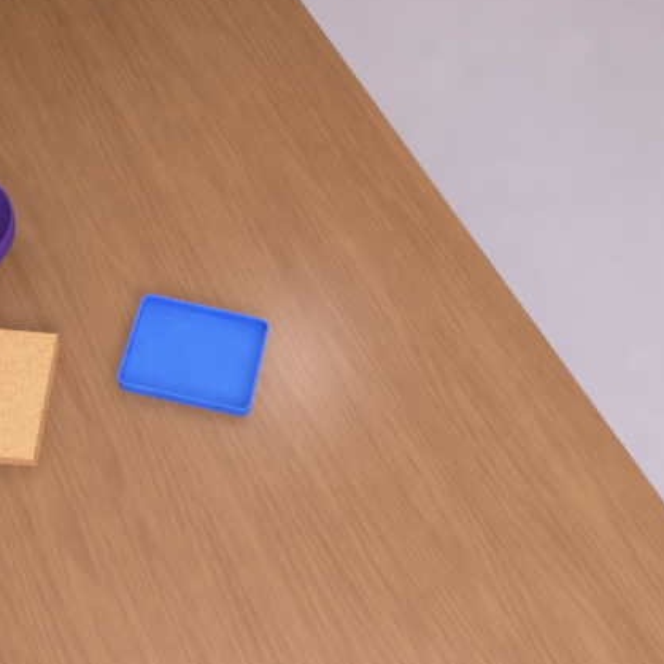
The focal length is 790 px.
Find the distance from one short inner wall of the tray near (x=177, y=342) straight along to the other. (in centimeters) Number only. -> 13.7
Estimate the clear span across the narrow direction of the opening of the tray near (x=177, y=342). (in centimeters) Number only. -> 10.6
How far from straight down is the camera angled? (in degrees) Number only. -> 29
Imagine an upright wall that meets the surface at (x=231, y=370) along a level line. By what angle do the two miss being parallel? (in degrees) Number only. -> 90
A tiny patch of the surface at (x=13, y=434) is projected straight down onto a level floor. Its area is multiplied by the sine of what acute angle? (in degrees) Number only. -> 90
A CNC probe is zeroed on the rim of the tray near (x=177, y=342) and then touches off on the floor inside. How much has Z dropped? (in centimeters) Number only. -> 1.5
